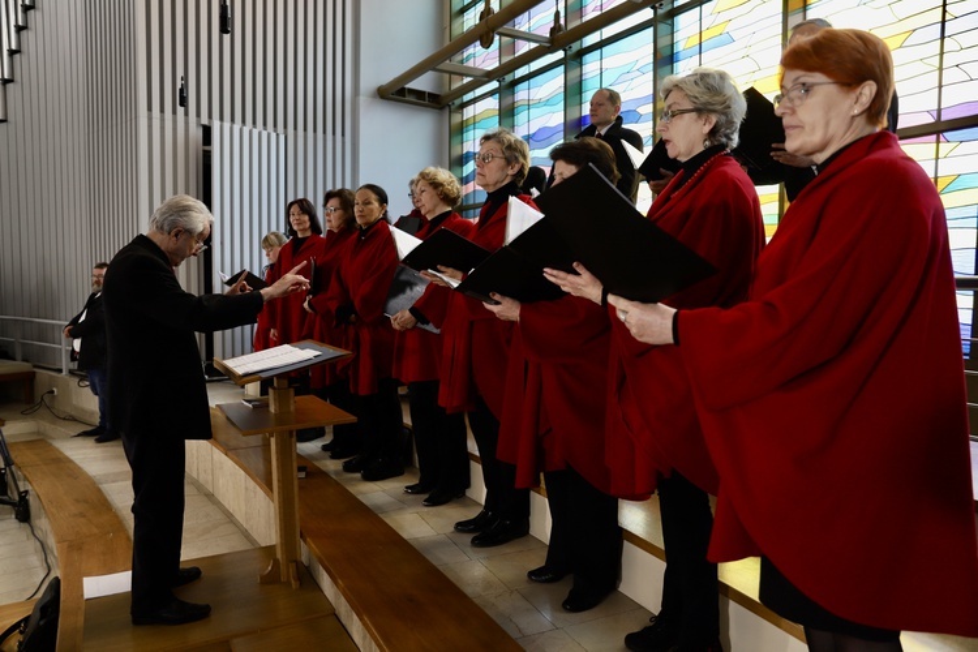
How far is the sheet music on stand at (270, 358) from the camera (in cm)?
239.2
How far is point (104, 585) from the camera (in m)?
2.83
